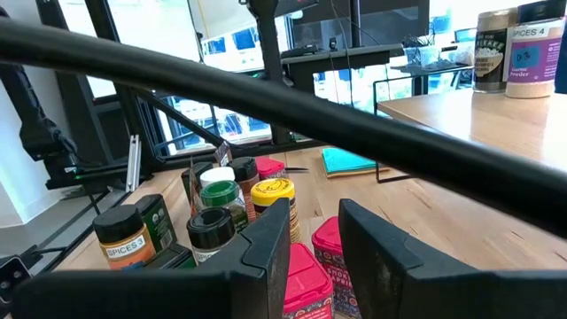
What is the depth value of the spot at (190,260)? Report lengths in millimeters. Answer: 272 mm
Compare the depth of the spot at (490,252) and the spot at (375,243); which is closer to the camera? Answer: the spot at (375,243)
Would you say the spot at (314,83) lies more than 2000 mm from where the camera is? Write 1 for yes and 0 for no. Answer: 0
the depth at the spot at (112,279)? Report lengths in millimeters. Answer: 34 mm
